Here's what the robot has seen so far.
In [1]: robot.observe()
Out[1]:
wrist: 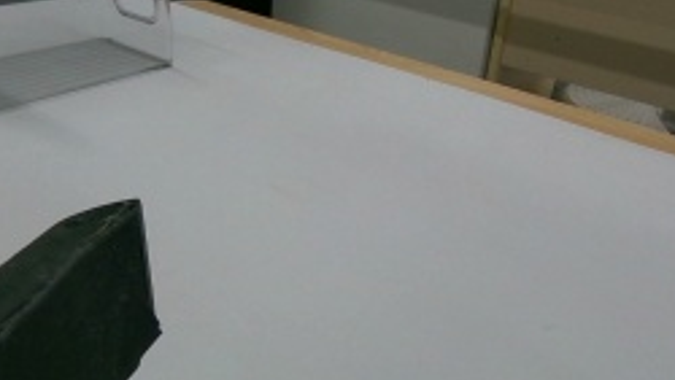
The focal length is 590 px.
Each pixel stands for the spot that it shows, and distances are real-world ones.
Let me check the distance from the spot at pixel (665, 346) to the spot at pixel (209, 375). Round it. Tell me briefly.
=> Approximately 18cm.
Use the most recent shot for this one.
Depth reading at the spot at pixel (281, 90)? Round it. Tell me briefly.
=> 44cm.
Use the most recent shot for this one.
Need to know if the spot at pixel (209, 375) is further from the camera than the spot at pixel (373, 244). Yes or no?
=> no
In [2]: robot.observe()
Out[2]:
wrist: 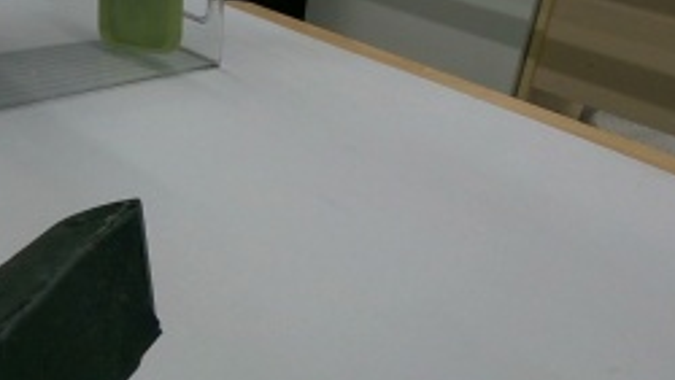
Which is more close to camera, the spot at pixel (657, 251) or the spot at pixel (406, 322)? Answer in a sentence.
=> The nearer one is the spot at pixel (406, 322).
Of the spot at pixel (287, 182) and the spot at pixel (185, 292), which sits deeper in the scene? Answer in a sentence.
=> The more distant is the spot at pixel (287, 182).
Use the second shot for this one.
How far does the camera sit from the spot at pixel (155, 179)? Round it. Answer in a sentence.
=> The camera is 31cm from the spot at pixel (155, 179).
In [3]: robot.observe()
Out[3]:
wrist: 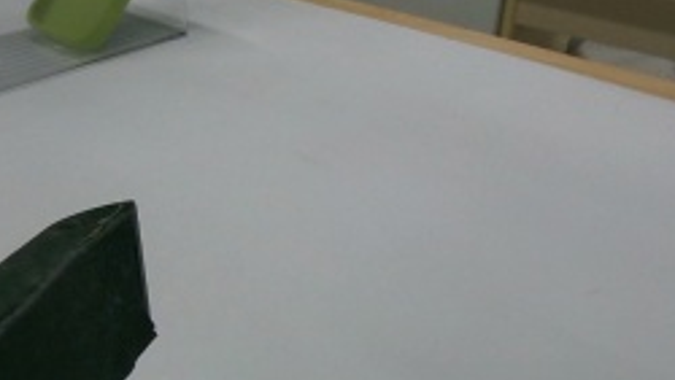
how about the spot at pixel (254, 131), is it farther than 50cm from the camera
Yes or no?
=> no
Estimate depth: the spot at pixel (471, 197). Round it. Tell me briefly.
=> Depth: 28cm.
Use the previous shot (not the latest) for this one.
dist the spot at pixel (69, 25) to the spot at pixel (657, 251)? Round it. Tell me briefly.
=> Looks like 37cm.
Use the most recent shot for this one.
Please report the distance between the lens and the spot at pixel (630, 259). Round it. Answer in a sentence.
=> It's roughly 24cm from the lens.
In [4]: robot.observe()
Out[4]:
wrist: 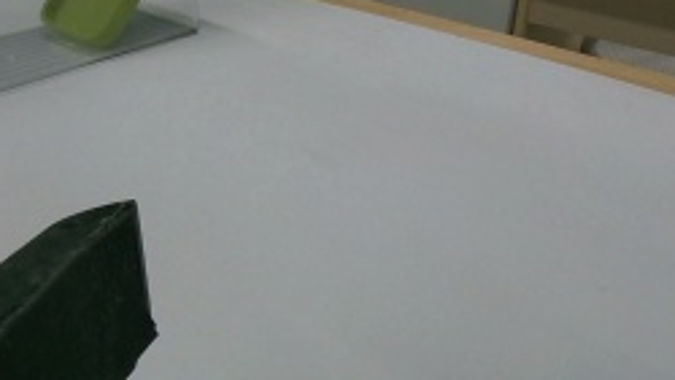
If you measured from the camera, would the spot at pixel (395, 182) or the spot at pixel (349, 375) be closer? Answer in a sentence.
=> It's the spot at pixel (349, 375).
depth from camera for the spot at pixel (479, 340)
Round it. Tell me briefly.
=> 20cm.
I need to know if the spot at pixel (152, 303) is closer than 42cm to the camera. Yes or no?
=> yes
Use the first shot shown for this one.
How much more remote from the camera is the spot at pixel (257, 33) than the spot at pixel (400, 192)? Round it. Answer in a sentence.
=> The spot at pixel (257, 33) sits 25cm further back.
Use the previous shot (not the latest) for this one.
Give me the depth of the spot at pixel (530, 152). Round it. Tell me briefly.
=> Roughly 32cm.
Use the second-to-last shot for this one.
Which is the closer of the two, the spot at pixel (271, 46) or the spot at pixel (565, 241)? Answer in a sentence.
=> The closer one is the spot at pixel (565, 241).
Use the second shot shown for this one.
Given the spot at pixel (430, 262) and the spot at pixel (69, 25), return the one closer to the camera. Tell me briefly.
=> The spot at pixel (430, 262), I think.
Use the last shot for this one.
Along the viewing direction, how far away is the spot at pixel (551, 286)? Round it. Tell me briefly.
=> Looks like 23cm.
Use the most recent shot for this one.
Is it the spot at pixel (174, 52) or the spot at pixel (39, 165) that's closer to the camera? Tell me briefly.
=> The spot at pixel (39, 165).
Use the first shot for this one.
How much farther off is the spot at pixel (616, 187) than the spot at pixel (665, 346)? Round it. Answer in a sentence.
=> Depth difference is 11cm.
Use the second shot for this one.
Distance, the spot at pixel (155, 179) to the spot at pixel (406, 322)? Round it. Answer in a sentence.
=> It's about 15cm.
